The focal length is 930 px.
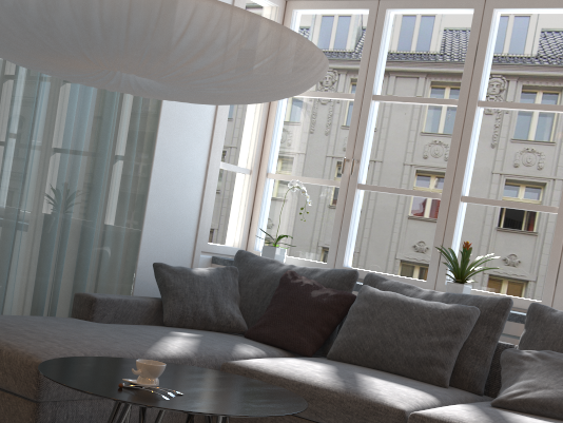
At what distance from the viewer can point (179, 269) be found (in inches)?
198

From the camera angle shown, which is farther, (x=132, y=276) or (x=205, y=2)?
(x=132, y=276)

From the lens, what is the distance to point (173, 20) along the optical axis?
2866 mm

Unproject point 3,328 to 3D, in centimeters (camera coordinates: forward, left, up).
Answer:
(380, 113, -48)

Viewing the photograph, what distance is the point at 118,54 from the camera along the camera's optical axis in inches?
120

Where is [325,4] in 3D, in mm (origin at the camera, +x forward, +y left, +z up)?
(5908, -273, 1262)

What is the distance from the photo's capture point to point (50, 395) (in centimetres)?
338

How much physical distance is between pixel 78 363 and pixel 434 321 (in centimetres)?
191

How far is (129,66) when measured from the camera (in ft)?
10.4

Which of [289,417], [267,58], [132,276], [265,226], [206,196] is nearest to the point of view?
[267,58]

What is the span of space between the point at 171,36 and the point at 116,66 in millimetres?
348

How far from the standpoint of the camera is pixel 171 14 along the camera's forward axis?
2852 mm

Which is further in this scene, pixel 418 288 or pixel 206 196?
pixel 206 196

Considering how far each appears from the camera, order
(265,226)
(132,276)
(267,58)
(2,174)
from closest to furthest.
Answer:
(267,58), (2,174), (132,276), (265,226)

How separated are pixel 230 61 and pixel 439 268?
8.27ft

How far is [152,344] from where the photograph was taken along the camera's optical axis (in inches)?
158

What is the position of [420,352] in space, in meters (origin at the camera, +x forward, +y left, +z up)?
(4.25, -0.64, -0.65)

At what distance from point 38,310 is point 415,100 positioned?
242cm

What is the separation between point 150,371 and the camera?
2.78 m

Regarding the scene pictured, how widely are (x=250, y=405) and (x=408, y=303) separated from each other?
1875 millimetres

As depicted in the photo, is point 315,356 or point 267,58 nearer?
point 267,58

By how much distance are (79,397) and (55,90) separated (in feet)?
5.94

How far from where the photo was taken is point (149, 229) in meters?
5.33
